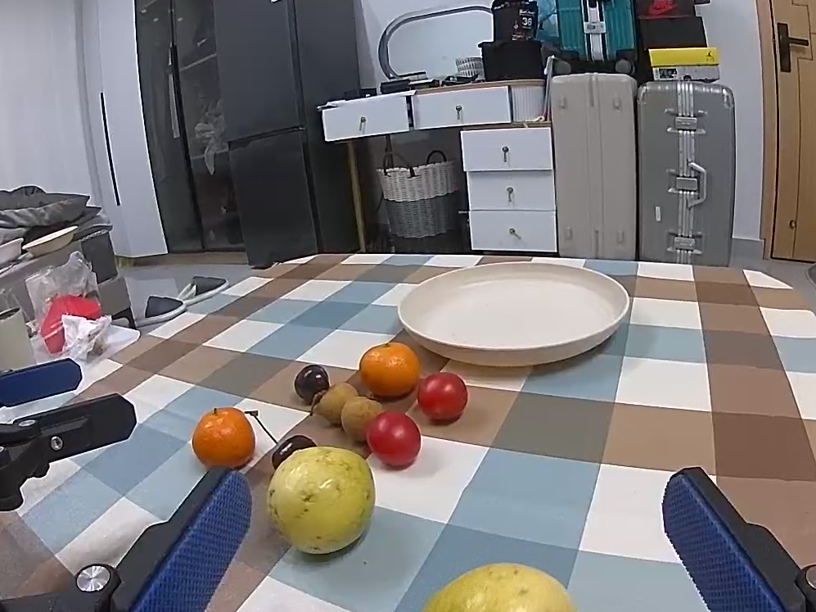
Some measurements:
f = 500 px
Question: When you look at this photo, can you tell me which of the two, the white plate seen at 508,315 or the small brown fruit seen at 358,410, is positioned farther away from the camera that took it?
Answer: white plate

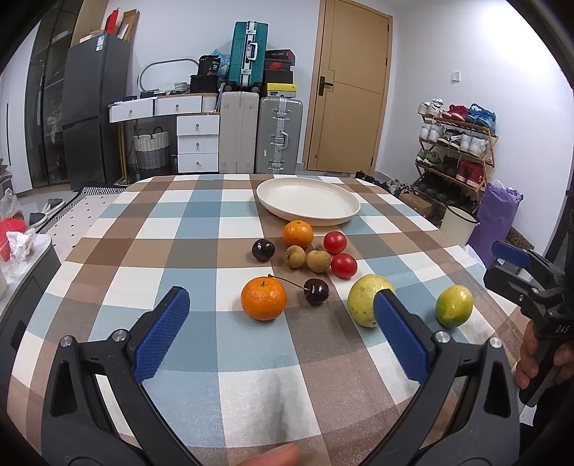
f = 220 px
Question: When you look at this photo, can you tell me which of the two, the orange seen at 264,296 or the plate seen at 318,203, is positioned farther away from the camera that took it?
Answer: plate

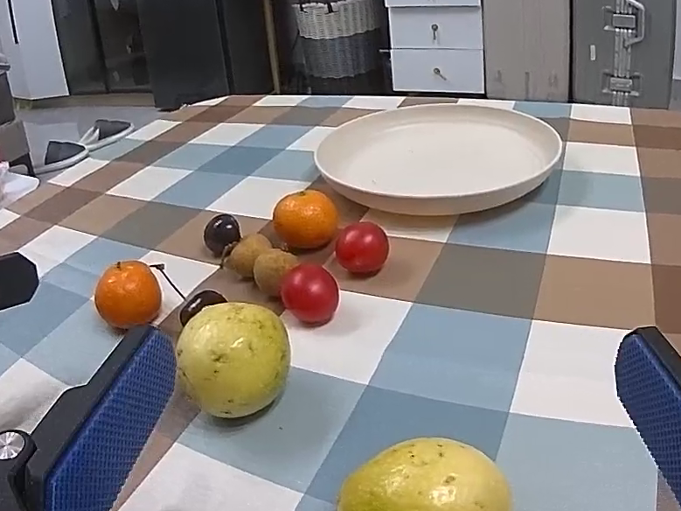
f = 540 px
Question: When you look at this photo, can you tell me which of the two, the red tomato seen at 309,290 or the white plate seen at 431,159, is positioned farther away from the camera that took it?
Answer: white plate

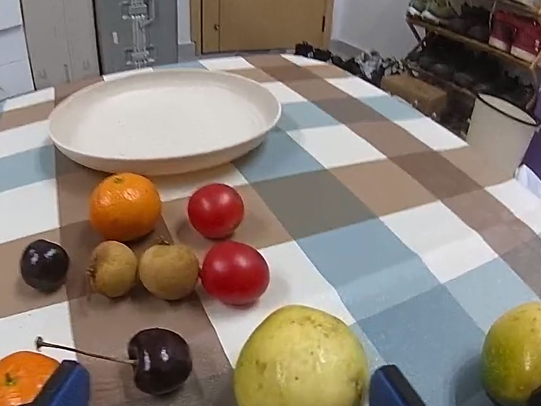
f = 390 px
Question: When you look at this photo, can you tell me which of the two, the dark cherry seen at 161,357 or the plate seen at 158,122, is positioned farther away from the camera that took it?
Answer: plate

